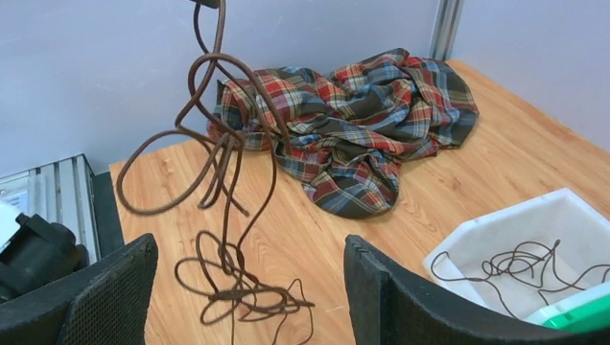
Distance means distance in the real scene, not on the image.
**Question:** The point at x=207, y=105 from the point at x=401, y=111, distance? Use a full sentence.
**Answer:** The Euclidean distance from the point at x=207, y=105 to the point at x=401, y=111 measures 32.6 cm.

**Question:** depth from camera for the point at x=374, y=18
Use a full sentence.
**Answer:** Seen from the camera, the point at x=374, y=18 lies at a depth of 77.8 cm.

**Question:** Range to the point at x=590, y=178? Tell me briefly.
**Answer:** The point at x=590, y=178 is at a depth of 61.8 cm.

**Question:** distance between the point at x=479, y=57 and the point at x=599, y=182? Use a full sentence.
**Answer:** The point at x=479, y=57 and the point at x=599, y=182 sit about 32.7 cm from each other.

**Question:** How far from the point at x=374, y=18 is the point at x=305, y=41? Use a full sentence.
**Answer:** Going straight from the point at x=305, y=41 to the point at x=374, y=18 covers 14.0 cm.

**Question:** What's the z-distance of the point at x=401, y=111 from the camera? Tell me briefly.
**Answer:** The point at x=401, y=111 sits 63.0 cm from the camera.

**Question:** Estimate the distance between the camera and the point at x=207, y=105. Use a full sentence.
**Answer:** The estimated depth of the point at x=207, y=105 from the camera is 71.8 cm.

